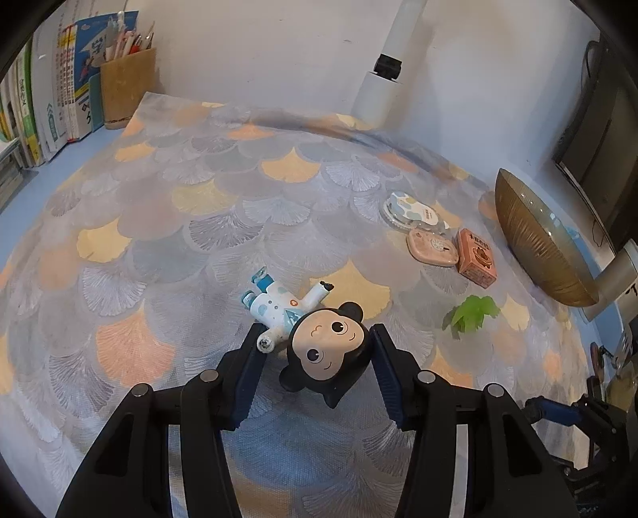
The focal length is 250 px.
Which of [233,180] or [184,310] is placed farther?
[233,180]

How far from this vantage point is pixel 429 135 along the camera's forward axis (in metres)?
0.36

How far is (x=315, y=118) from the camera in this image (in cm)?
26.4

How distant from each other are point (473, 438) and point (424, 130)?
0.44 m

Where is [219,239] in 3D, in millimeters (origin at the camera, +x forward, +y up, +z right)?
(159, 18, -66)

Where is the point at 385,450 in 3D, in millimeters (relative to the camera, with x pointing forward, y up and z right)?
(99, -98, 37)

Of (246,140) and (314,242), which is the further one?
(246,140)

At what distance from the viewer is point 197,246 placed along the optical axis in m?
0.15

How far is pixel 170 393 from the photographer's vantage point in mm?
67

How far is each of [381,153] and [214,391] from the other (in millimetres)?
301

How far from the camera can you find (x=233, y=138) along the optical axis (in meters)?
0.25

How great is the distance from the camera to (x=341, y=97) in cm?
32.0

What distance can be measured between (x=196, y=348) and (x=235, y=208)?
0.11 metres

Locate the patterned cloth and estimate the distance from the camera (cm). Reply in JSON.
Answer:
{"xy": [239, 191], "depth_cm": 19.6}

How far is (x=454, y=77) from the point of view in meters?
0.27

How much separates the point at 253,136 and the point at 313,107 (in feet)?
0.48

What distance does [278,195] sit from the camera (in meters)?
0.20
